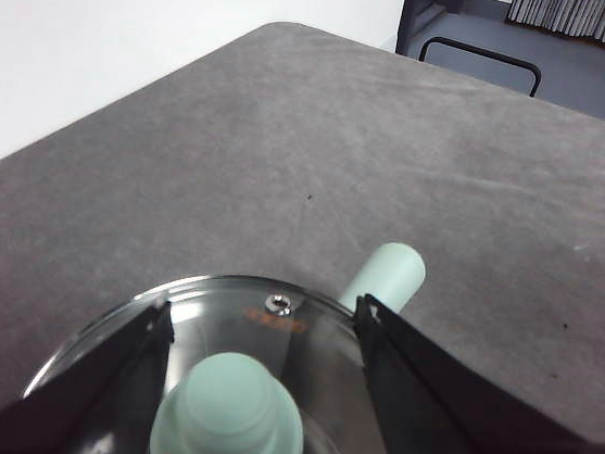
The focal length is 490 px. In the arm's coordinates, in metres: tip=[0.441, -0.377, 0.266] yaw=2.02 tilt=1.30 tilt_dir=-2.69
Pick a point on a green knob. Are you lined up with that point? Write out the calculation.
Green knob: at (225, 411)
Spot straight below the gripper: (270, 407)
Offset right in the image ≈ -0.013 m
Offset up in the image ≈ -0.002 m
Image right, in the arm's axes = (cos(yaw), sin(yaw)) = (cos(2.02), sin(2.02)) = (-0.434, 0.901)
Image up, in the arm's axes = (-sin(yaw), cos(yaw)) = (-0.901, -0.434)
Move = offset right × image right + offset up × image up = -0.013 × (-0.434, 0.901) + (-0.002) × (-0.901, -0.434) = (0.007, -0.011) m
Target = tip + move = (0.441, -0.377) + (0.007, -0.011) = (0.448, -0.388) m
Distance to move = √(0.007² + (-0.011)²) = 0.013 m
Lined up (within 0.02 m)? 0.013 < 0.02, so yes
